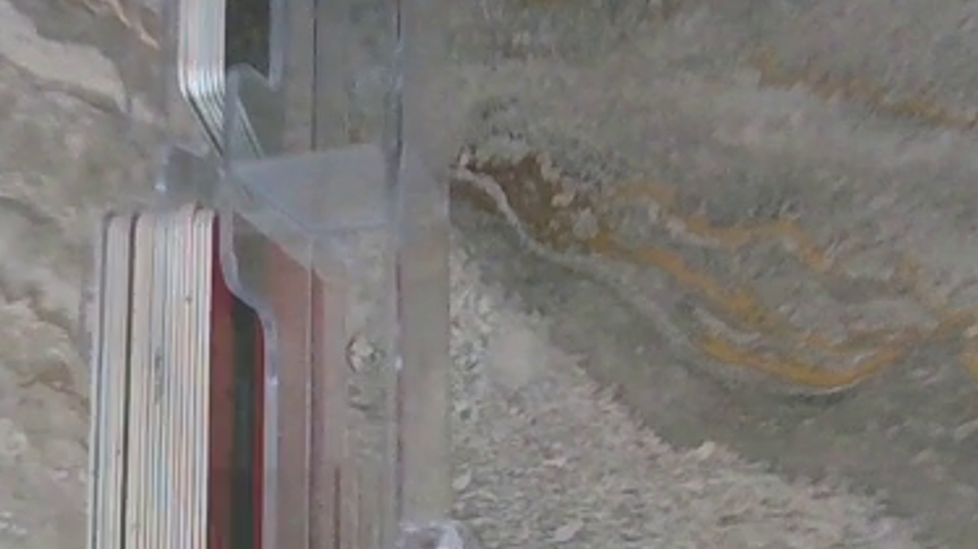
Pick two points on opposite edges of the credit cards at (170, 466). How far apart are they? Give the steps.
Actual size ≈ 2.1 cm
Endpoints: (90, 465), (262, 468)
Size in the image = √((262 − 90)² + (468 − 465)²) = 172 px
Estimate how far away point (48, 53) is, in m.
0.26
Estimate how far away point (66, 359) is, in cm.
24.2
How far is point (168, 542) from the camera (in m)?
0.11
